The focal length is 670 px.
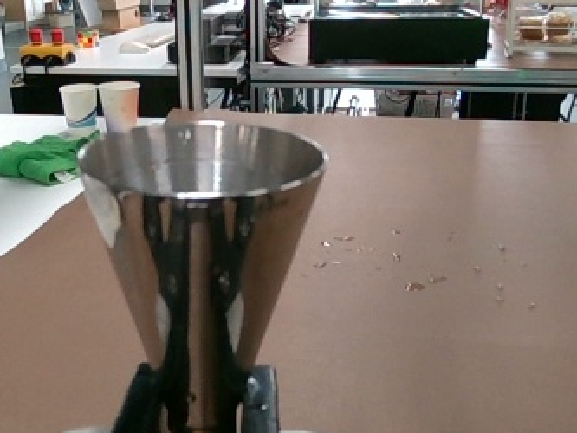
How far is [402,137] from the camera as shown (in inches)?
44.31

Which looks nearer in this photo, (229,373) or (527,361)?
(229,373)

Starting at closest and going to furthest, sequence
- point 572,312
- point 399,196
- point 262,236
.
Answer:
point 262,236
point 572,312
point 399,196

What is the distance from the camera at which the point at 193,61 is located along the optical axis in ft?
4.14

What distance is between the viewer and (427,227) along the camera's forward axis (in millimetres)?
771

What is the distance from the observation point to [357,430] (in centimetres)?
45.0

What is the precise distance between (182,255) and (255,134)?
0.04 m

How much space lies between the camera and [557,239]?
73.7cm

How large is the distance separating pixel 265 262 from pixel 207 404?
0.04 meters

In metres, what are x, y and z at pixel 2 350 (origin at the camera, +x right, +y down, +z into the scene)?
(-0.227, 0.106, 0.524)

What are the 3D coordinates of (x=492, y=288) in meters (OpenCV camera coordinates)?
(0.187, 0.065, 0.634)

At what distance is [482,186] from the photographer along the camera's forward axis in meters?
0.90

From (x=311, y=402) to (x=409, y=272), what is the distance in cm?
22.5

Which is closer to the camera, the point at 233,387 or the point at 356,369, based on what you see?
the point at 233,387

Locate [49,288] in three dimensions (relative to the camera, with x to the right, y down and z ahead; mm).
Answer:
(-224, 67, 620)

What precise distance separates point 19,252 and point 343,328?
1.175ft

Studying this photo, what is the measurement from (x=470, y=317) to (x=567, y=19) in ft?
5.36

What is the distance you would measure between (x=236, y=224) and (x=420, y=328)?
1.572 ft

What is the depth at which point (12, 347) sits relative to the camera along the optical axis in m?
0.53

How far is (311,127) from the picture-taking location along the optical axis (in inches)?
46.80

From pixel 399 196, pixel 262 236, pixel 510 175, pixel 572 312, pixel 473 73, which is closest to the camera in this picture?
pixel 262 236

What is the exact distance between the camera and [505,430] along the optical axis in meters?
0.45

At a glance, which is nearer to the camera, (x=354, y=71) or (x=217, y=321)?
(x=217, y=321)
